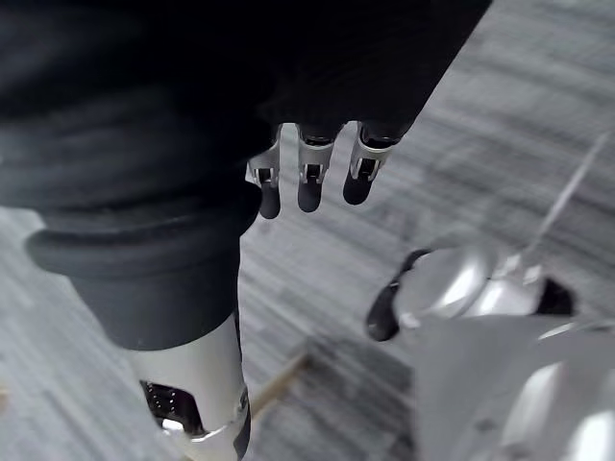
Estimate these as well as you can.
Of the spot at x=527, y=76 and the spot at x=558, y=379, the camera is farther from the spot at x=527, y=76.
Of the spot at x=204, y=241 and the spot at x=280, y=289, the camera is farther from the spot at x=280, y=289.
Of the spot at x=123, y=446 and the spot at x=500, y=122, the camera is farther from the spot at x=123, y=446.
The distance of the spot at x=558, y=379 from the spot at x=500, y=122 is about 53.1 centimeters.
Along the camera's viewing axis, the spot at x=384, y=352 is 55.0 centimeters out.
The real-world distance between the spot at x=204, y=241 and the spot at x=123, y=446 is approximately 98.2 centimeters.
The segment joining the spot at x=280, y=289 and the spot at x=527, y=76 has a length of 59.8 centimeters.
